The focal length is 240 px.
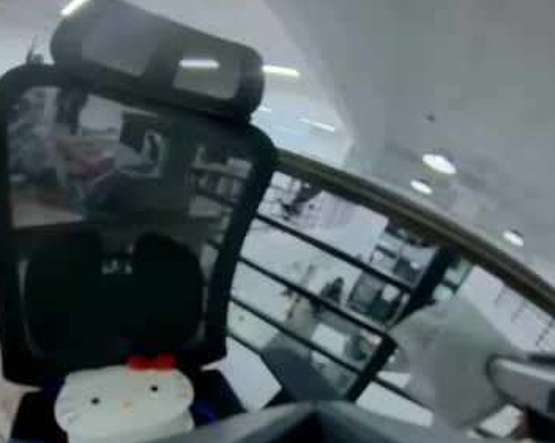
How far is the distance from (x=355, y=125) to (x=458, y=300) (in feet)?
14.43

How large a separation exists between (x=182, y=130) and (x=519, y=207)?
21.636 feet

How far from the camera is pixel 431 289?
0.59 meters

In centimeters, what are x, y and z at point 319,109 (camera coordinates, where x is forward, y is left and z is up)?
(530.5, -87.3, 254.6)

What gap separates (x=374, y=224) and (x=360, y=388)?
448.5 centimetres

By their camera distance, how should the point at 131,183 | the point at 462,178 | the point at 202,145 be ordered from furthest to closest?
1. the point at 462,178
2. the point at 202,145
3. the point at 131,183

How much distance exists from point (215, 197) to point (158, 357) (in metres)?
0.34

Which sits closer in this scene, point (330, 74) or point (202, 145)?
point (202, 145)

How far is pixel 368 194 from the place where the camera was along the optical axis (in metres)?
0.66

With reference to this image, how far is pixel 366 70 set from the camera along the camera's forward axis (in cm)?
282.5

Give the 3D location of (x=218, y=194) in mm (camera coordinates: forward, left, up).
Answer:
(469, 113, 53)

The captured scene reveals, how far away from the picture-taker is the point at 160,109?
0.40 metres

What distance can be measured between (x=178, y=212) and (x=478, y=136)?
4.78 meters

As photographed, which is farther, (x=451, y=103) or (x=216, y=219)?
(x=451, y=103)

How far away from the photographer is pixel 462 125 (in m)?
3.31

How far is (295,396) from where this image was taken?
12.11 inches

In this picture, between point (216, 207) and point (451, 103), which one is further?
point (451, 103)

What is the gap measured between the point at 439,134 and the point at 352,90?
2.07 meters

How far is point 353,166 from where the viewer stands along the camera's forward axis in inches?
218.22

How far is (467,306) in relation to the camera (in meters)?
0.15

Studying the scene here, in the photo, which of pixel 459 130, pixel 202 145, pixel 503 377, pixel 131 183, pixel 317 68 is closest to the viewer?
pixel 503 377

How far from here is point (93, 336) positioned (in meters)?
0.34

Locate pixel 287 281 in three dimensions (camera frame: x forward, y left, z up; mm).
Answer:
(817, -34, -209)
